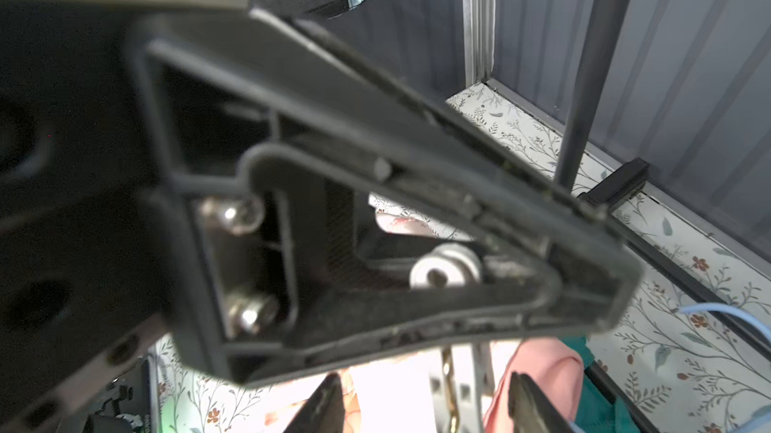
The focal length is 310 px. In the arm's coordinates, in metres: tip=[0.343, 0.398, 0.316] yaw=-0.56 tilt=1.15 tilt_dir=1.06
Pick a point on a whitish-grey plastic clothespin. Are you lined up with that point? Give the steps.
Whitish-grey plastic clothespin: pixel (458, 413)
Where the gripper would land if it went straight down: (432, 392)
Offset right in the picture ≈ 0.008 m
Offset up in the picture ≈ -0.008 m
Picture right, in the arm's axes = (cos(yaw), sin(yaw)) = (cos(-0.56), sin(-0.56)) = (0.847, -0.531)
Picture up, in the arm's axes = (-sin(yaw), cos(yaw)) = (0.531, 0.847)
Move = offset right · picture right + offset up · picture up = 0.008 · (0.847, -0.531) + (-0.008) · (0.531, 0.847) = (0.003, -0.011) m
Target = tip + move = (0.343, 0.398) + (0.003, -0.011) = (0.346, 0.387) m
Distance to move = √(0.003² + (-0.011)²) = 0.011 m
Lined up (within 0.02 m)? 0.011 < 0.02, so yes
